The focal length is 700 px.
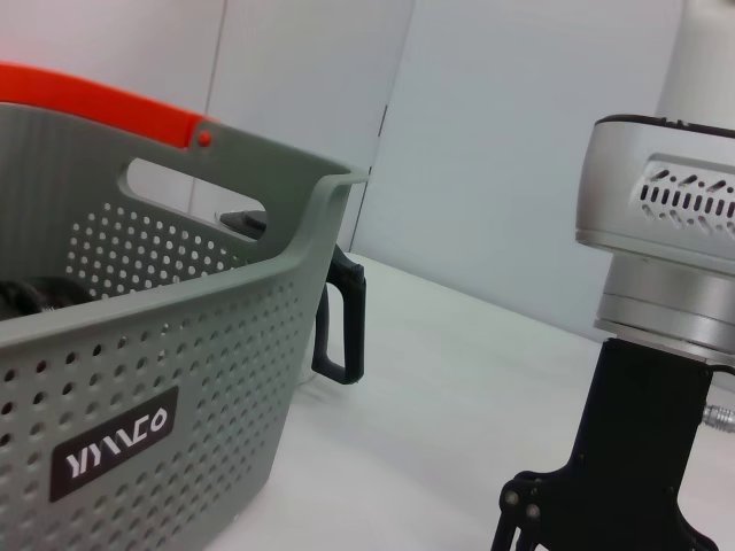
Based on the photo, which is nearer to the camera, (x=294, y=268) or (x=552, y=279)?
(x=294, y=268)

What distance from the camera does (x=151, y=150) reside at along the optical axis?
0.444m

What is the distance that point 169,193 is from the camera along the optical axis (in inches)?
24.98

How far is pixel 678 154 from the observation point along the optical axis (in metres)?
0.255

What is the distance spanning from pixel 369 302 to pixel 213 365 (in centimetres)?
53.1

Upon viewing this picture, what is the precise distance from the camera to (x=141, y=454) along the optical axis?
0.258m

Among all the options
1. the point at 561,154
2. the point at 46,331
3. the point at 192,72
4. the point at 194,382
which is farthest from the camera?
the point at 561,154

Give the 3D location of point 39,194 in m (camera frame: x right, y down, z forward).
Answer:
(-0.210, -0.056, 0.462)

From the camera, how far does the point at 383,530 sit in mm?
404

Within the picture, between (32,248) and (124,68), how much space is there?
16.1 centimetres

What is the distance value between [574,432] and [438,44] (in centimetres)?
56.1

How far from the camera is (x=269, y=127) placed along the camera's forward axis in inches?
29.21

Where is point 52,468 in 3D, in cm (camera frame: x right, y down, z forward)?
(-9.5, 5.8, 21.8)

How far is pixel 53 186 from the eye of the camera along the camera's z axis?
1.517 ft

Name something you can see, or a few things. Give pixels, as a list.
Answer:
- black carafe handle [340,328]

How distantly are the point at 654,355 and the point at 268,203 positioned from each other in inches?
9.17

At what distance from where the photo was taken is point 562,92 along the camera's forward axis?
877mm
